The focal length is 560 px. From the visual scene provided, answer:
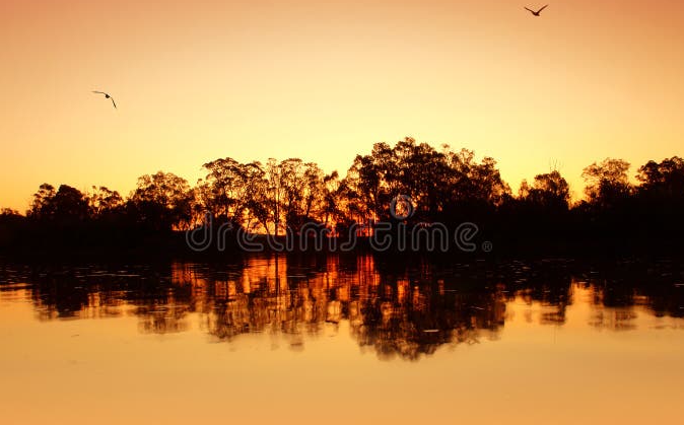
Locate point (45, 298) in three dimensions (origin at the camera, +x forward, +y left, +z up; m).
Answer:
(20.48, 10.94, -3.19)

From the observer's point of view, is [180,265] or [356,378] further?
[180,265]

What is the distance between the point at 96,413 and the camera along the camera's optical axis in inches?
283

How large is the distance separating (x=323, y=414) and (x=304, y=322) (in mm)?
7211

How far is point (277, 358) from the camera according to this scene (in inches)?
394

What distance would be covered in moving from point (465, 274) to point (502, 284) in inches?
248

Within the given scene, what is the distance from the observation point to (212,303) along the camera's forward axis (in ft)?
59.4

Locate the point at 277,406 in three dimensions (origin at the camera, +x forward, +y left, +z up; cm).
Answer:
(731, 85, -256)

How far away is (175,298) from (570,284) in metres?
16.0

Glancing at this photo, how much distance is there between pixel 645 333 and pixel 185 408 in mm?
9699

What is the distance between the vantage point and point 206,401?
759 centimetres

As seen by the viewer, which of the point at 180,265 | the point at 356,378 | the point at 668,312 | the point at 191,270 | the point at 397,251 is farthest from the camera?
the point at 397,251

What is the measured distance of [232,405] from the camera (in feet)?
24.2

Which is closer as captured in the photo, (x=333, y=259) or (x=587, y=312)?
(x=587, y=312)

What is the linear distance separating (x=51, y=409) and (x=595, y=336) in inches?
402

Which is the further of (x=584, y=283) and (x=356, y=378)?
(x=584, y=283)

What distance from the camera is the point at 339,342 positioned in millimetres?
11343

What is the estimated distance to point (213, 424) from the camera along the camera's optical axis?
263 inches

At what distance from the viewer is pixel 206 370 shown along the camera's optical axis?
30.4ft

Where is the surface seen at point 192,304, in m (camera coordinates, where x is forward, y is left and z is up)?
(17.84, 4.80, -2.97)

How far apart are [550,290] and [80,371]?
671 inches

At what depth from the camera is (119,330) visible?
13.3m

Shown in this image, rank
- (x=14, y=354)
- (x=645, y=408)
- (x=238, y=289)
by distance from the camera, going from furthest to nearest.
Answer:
(x=238, y=289) → (x=14, y=354) → (x=645, y=408)
